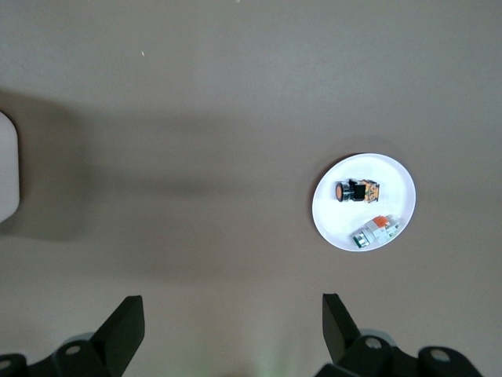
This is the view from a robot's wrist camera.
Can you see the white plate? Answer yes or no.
Yes

